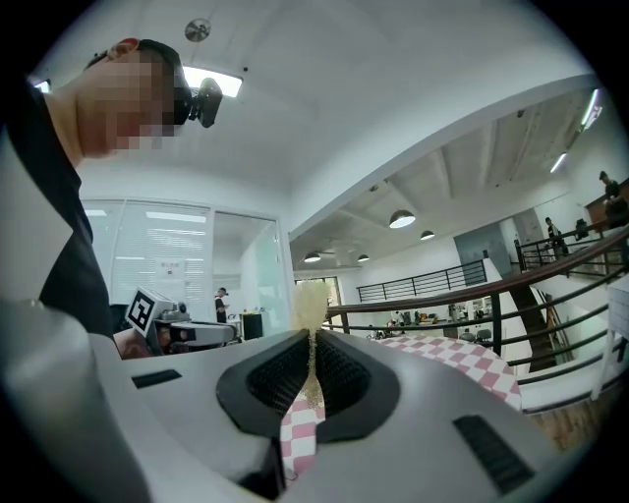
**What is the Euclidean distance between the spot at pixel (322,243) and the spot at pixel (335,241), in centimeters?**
It comes to 50.4 centimeters.

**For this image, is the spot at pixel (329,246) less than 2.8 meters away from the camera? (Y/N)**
N

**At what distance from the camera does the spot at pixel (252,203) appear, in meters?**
Somewhere near 1.853 meters.

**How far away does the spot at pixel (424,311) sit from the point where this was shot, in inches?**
It's roughly 199.3 inches from the lens.

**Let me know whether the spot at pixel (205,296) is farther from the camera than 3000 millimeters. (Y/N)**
N

